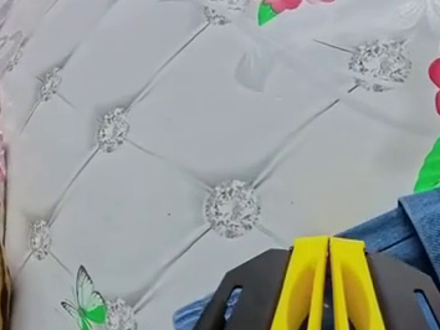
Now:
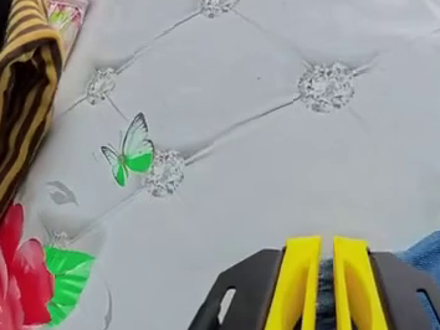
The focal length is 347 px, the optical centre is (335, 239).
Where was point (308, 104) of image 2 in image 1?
[221, 232]
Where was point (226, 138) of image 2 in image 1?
[160, 281]
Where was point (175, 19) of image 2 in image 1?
[81, 159]
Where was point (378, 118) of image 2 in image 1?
[289, 232]
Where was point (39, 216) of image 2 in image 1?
out of view
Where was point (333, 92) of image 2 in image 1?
[240, 213]
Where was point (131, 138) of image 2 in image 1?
[81, 291]
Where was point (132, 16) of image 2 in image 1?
[44, 161]
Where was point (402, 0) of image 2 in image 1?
[282, 82]
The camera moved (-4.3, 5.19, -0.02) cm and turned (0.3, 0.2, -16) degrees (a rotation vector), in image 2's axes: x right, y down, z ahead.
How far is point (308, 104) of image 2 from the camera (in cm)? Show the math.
In image 1: (221, 232)
Lens distortion: too large to triangulate
Depth ≈ 17.5 cm
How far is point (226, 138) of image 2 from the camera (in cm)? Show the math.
In image 1: (160, 281)
Lens distortion: too large to triangulate
Depth ≈ 18.1 cm
